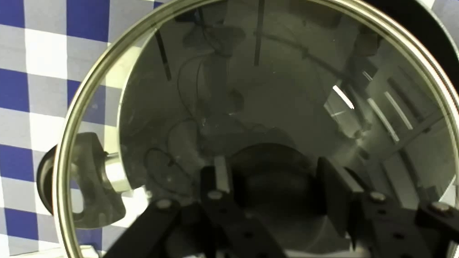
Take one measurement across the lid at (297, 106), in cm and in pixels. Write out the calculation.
Actual span ~ 24.1 cm
Edges: (59, 144), (449, 82)
Apparent span = sqrt((449 - 59)**2 + (144 - 82)**2) = 395 px
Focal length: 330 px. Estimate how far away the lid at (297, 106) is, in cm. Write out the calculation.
Depth = focal length * actual span / apparent span = 330 * 24.1 / 395 = 20.1 cm
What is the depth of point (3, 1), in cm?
31.5
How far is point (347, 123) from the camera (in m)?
0.210
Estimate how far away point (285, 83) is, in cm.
20.7
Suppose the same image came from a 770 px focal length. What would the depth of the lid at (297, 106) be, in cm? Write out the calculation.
Depth = focal length * actual span / apparent span = 770 * 24.1 / 395 = 47.0 cm
